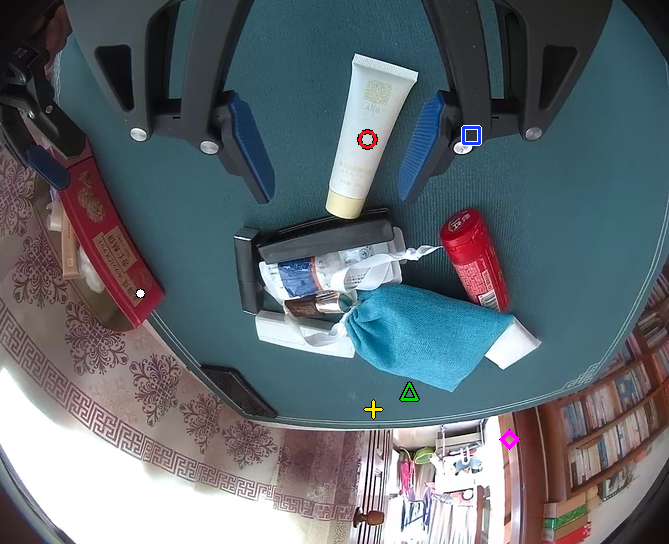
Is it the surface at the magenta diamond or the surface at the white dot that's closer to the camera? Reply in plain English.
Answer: Between the surface at the magenta diamond and the surface at the white dot, the one more in the foreground is the surface at the white dot.
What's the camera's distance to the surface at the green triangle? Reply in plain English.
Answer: Measured from the camera, the surface at the green triangle is 30.5 centimetres away.
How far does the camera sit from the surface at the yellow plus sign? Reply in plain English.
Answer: By my estimate, the surface at the yellow plus sign is 34.9 centimetres from the camera.
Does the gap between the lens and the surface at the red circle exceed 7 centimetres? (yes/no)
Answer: yes
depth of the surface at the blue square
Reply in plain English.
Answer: The surface at the blue square sits 6.7 centimetres from the camera.
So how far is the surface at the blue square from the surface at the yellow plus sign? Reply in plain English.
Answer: The surface at the blue square and the surface at the yellow plus sign sit about 38.8 centimetres from each other.
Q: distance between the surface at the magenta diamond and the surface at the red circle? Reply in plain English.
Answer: The direct distance between the surface at the magenta diamond and the surface at the red circle works out to 169.2 centimetres.
